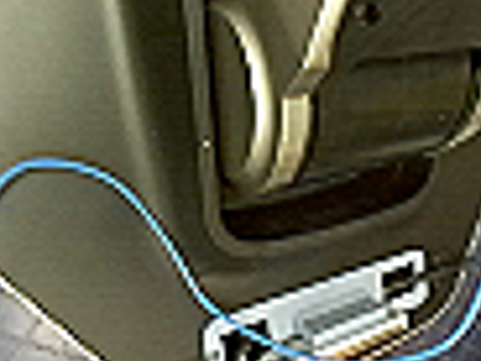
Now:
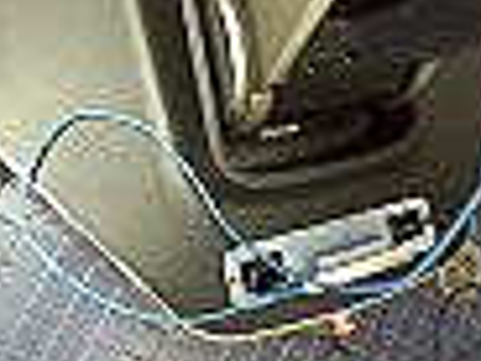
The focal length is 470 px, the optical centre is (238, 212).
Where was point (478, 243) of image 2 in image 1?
hidden
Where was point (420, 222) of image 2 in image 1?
[413, 278]
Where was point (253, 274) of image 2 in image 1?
[234, 348]
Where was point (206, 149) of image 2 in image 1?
[196, 211]
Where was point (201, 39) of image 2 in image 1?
[205, 77]
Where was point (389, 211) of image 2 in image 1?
[382, 269]
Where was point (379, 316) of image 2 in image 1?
hidden
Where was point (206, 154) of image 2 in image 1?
[196, 216]
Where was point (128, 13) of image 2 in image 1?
[104, 20]
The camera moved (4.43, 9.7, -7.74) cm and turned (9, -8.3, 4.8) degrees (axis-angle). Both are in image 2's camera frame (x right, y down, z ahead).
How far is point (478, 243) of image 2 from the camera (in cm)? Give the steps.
In image 1: hidden, so can't triangulate
Depth ≈ 95.1 cm
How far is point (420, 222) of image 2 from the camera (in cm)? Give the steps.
In image 1: (413, 278)
Lens distortion: small
Corrected for the turn = (413, 278) rotated by (-9, 8.3, -4.8) degrees = (512, 343)
Disparity in y = 343 − 222 = 121 px
Pixels from centre = 343 − 212 = 131 px
Depth = (focal length × move down − pixels from centre × move ahead) ÷ disparity = (470 × 9.7 − 131 × (-7.74)) ÷ 121 = (4559 − (-1013.94)) ÷ 121 = 5572.94 ÷ 121 = 46.1 cm
